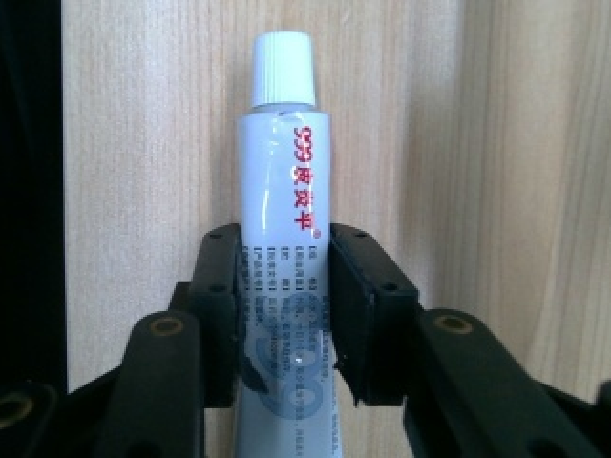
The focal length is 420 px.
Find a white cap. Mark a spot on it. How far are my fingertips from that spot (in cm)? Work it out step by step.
Where the fingertips would meet: pixel (282, 253), depth ≈ 11.2 cm
White cap: pixel (283, 65), depth ≈ 8.0 cm
Ahead = object depth - fingertip depth = 8.0 - 11.2 = -3.2 cm
Right of the fingertips ≈ -0.2 cm
Down from the fingertips ≈ -3.8 cm
Distance = √(ahead² + right² + down²) = √((-3.2)² + (-0.2)² + (-3.8)²) = 5.0 cm
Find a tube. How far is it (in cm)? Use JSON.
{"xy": [283, 220], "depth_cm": 8.1}
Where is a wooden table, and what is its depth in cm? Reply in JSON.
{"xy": [419, 144], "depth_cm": 10.8}
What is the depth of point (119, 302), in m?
0.113
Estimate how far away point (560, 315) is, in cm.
11.1
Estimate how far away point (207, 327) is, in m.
0.070
